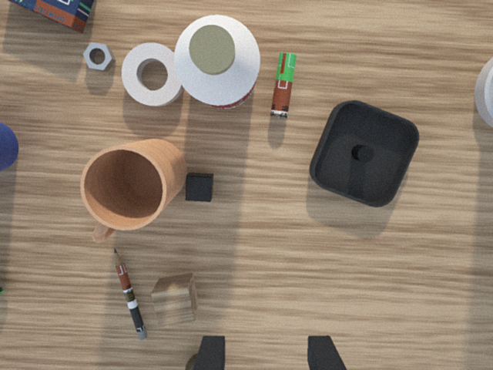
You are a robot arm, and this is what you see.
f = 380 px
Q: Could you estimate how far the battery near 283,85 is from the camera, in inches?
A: 15.3
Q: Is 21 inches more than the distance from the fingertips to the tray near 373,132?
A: yes
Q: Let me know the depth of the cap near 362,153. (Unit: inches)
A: 15.4
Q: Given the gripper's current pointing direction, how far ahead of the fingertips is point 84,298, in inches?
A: 10.4
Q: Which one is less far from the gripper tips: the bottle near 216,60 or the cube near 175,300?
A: bottle
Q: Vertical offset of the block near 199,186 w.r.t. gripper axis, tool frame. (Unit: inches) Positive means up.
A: +1.1
